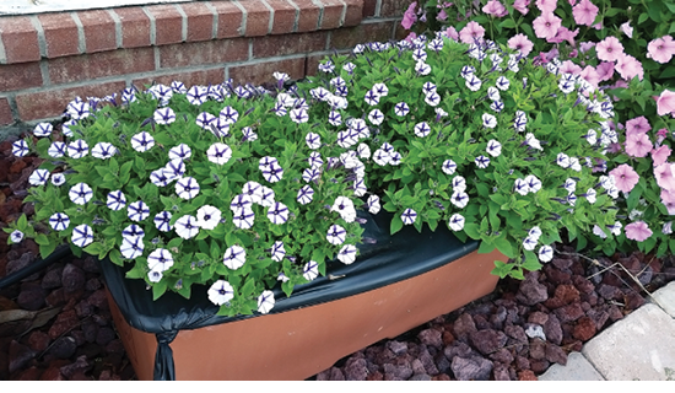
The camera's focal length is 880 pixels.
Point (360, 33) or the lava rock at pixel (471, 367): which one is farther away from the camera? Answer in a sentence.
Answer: Depth comparison of point (360, 33) and the lava rock at pixel (471, 367): the farther is point (360, 33).
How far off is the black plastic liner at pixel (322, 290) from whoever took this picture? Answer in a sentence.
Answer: The camera sees the black plastic liner at pixel (322, 290) at a depth of 131 cm.
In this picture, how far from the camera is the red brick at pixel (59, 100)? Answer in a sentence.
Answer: The red brick at pixel (59, 100) lies at roughly 178 cm from the camera.
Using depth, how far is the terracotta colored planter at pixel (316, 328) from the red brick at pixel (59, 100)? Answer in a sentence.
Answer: The terracotta colored planter at pixel (316, 328) and the red brick at pixel (59, 100) are 78 cm apart.
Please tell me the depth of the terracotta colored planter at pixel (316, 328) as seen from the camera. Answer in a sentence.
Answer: The distance between the lens and the terracotta colored planter at pixel (316, 328) is 137 cm.
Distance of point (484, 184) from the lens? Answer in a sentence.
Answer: Point (484, 184) has a depth from the camera of 142 cm.
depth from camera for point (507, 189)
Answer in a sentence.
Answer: Point (507, 189) sits 139 cm from the camera.
